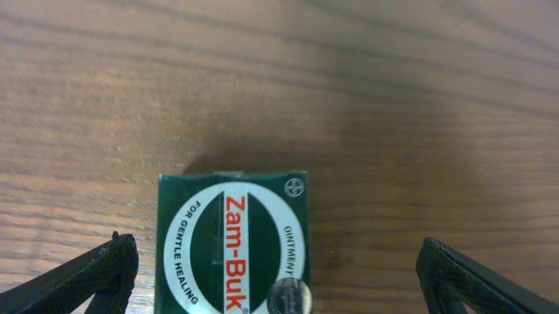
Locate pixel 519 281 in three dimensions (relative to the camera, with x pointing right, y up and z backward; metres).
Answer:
(0.124, -0.064, -0.143)

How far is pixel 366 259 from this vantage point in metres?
0.141

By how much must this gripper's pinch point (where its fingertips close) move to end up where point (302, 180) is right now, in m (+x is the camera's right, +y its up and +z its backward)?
(0.011, 0.024, -0.023)

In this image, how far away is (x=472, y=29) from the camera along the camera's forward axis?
176mm

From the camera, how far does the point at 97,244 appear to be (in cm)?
13.4

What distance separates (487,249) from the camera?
146mm

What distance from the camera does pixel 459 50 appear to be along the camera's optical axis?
0.564ft

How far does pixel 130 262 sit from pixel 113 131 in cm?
8.1

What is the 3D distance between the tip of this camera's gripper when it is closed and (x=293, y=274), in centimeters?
1.8

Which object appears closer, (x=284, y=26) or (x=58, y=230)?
(x=58, y=230)

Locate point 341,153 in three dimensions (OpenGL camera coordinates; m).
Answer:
(0.035, 0.001, -0.152)

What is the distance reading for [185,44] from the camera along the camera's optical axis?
0.525 ft

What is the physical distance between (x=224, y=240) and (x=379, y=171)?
0.090 m

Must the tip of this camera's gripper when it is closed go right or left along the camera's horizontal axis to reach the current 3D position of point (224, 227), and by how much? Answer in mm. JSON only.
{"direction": "left", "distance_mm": 20}

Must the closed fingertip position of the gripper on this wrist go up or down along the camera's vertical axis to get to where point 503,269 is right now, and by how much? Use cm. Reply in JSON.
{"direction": "down", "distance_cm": 2.3}

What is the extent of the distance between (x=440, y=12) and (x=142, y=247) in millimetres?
219

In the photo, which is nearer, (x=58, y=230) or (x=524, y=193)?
(x=58, y=230)

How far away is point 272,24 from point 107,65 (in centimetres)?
9.5

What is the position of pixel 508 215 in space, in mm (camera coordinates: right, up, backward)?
(125, -32, -151)

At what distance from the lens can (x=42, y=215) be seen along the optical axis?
0.443 ft

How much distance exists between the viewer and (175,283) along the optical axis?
10.4cm

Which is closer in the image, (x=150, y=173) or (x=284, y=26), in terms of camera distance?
(x=150, y=173)

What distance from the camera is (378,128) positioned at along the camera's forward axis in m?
0.157

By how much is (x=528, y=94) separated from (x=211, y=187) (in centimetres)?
19.2
